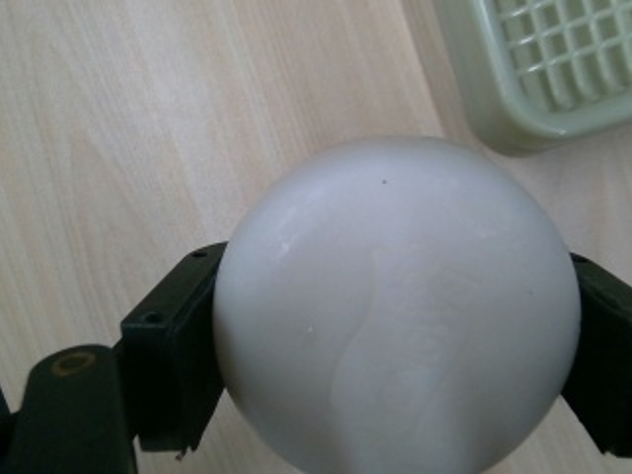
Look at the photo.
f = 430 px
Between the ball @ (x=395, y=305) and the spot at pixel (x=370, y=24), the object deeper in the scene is the spot at pixel (x=370, y=24).
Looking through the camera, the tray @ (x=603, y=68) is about 0.138 m away.
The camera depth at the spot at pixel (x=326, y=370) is 0.068 m.
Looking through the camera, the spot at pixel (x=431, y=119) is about 0.163 m away.
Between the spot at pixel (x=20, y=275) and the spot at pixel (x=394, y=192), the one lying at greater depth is the spot at pixel (x=20, y=275).
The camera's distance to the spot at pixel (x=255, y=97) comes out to 0.168 m.
